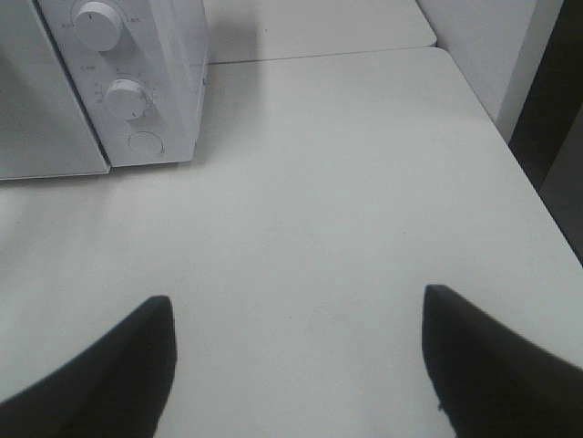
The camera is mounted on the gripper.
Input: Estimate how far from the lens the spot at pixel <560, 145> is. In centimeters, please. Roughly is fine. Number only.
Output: 99
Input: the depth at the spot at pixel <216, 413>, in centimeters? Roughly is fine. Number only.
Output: 33
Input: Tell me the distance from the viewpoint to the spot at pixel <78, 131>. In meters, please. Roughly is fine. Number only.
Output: 0.47
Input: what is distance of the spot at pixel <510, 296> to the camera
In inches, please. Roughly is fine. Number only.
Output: 15
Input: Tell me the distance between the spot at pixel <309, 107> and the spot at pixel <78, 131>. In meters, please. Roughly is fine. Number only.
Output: 0.28
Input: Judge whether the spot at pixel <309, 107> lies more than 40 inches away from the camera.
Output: No.
